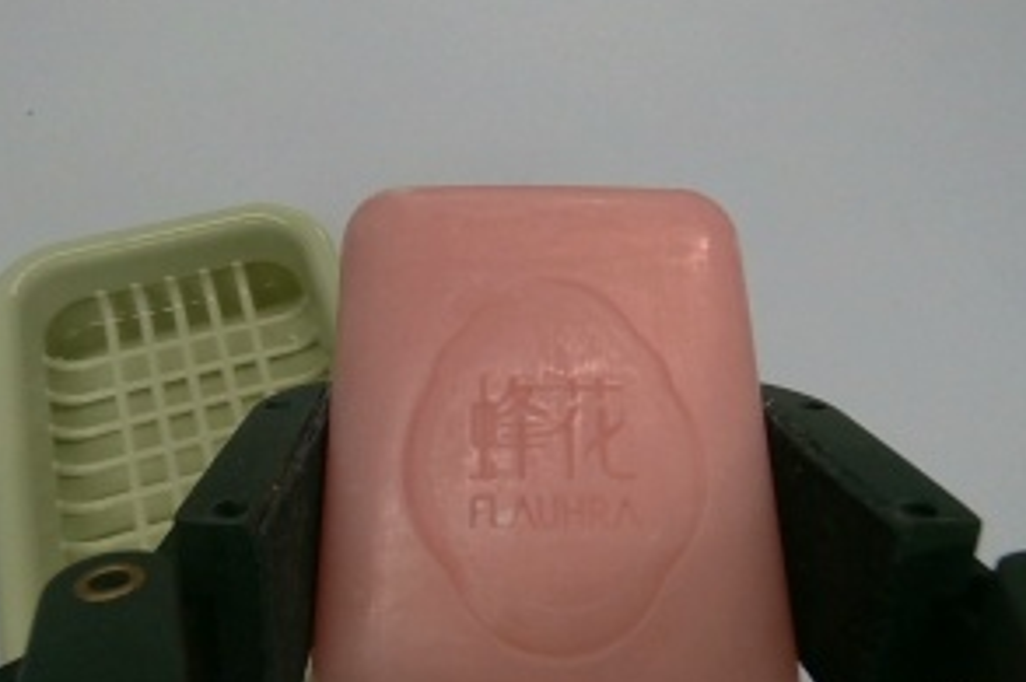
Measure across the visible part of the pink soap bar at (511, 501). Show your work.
Real size: about 4.8 cm
Edge pixels: (327, 501), (772, 501)
Size in the image = 772 - 327 = 445 px
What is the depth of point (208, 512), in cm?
6.9
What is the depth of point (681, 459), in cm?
8.1
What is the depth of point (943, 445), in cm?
21.4
